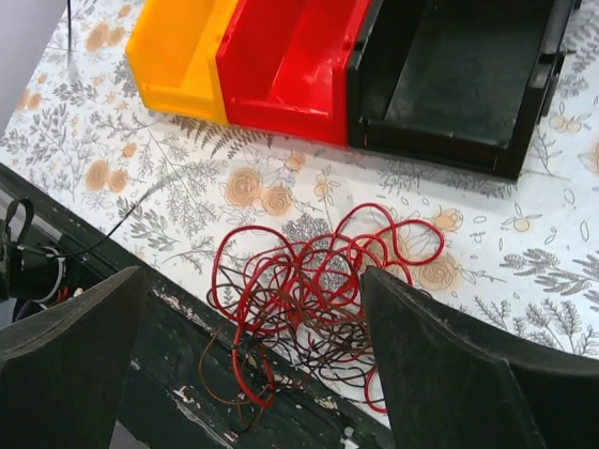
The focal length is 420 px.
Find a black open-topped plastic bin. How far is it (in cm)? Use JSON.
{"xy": [457, 59], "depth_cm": 33.0}
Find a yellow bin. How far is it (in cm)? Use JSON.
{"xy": [174, 42], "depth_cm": 45.3}
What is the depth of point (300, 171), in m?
0.378
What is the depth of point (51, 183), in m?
0.556
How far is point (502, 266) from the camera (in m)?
0.284
